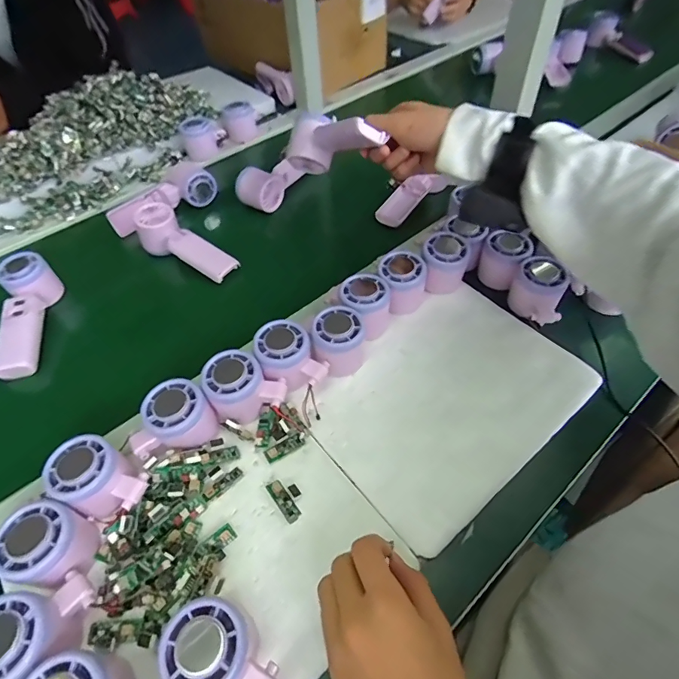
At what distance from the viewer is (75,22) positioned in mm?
791

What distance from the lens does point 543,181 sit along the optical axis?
0.390 meters

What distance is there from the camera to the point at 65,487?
13.49 inches

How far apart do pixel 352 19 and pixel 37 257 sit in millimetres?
690

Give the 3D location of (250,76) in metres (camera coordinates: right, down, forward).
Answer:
(-0.197, -0.581, 0.943)

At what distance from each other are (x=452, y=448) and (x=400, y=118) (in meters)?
0.341

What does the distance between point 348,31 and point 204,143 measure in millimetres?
353

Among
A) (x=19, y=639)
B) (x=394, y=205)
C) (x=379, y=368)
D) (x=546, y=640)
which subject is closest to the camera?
(x=19, y=639)

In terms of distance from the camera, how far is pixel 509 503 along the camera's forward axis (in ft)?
1.422

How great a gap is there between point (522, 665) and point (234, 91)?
3.481 ft

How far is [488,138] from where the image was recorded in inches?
15.62

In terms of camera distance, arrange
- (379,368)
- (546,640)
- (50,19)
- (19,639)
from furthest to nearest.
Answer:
(50,19) > (379,368) > (546,640) > (19,639)

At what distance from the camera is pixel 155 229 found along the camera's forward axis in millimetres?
583

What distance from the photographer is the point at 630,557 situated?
0.926ft

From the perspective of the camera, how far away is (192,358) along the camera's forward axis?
2.006 ft

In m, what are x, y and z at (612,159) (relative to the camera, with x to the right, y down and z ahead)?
(0.233, -0.154, 0.364)

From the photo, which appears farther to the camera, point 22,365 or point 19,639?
point 22,365

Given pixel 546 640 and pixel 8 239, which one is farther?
pixel 8 239

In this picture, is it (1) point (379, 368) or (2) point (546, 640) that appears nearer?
(2) point (546, 640)

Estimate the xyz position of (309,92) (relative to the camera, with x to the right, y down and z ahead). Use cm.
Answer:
(-5.8, -47.1, 81.6)

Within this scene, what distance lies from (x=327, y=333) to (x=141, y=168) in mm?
535

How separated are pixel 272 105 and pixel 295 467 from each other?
0.747 m

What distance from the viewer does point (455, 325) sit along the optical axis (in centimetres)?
49.4
